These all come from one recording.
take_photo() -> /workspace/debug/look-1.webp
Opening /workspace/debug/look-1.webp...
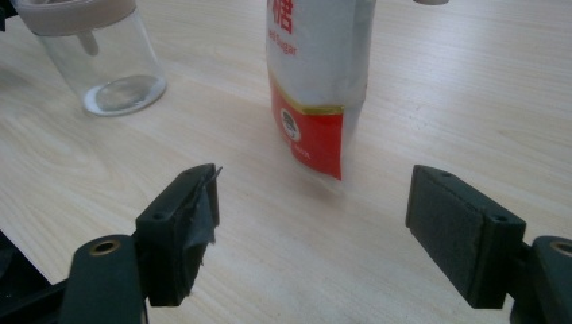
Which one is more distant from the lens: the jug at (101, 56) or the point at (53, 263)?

the jug at (101, 56)

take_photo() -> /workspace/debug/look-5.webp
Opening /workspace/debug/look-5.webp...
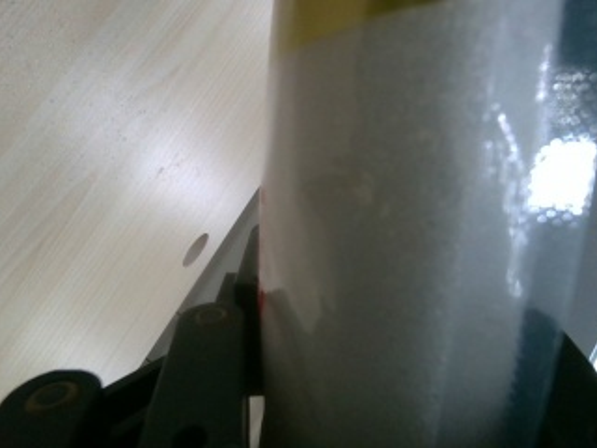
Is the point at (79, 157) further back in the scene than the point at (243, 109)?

no

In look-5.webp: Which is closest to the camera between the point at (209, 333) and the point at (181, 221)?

the point at (209, 333)

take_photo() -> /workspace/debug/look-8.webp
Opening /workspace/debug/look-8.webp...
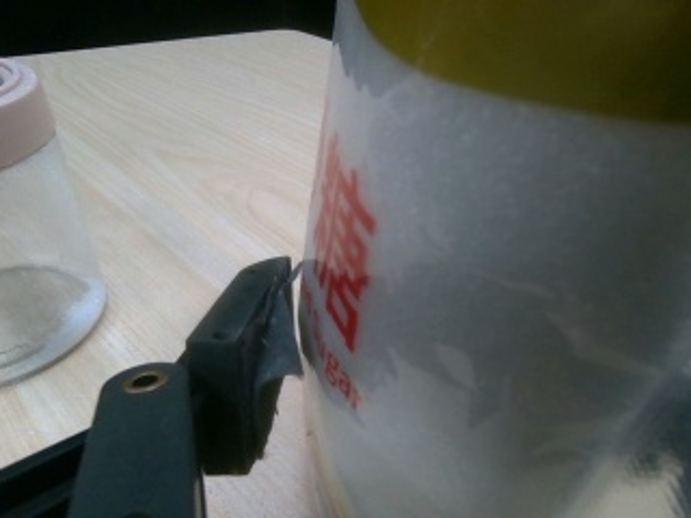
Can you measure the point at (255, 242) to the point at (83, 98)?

26.7 cm

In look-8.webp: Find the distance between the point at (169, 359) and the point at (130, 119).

26.0 cm

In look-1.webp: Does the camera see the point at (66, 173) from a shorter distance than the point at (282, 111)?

no

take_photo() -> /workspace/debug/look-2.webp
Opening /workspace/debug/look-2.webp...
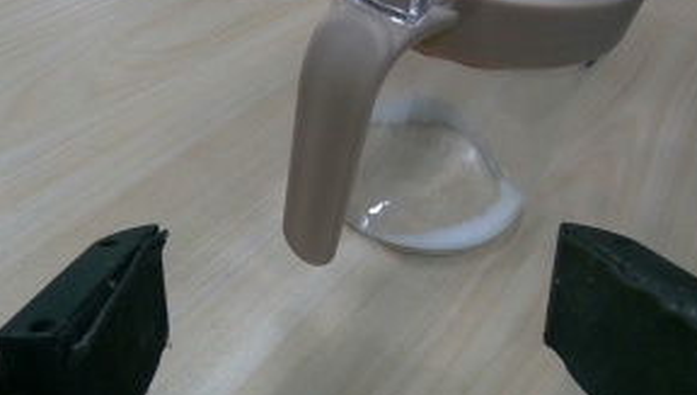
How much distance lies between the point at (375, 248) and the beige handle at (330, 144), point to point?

7.1 cm

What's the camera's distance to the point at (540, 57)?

12.2 cm

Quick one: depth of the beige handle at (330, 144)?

11.6 cm

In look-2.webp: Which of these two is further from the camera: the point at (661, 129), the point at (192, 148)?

the point at (661, 129)

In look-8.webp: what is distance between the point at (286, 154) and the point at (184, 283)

14.8 cm

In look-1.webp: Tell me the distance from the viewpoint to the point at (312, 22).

12.4 cm

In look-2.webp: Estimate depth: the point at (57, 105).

20.4 cm

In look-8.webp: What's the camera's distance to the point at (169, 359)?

18.3 cm

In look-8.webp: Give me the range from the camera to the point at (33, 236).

15.6 cm

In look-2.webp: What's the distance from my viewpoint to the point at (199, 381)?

14.0 cm

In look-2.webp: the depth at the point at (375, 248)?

17.9 cm

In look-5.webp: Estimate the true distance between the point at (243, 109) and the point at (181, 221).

13.3 cm

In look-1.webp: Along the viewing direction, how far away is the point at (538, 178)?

18.8 cm

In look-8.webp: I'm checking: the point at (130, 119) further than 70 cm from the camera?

no

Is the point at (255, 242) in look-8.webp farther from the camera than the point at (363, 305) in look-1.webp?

yes

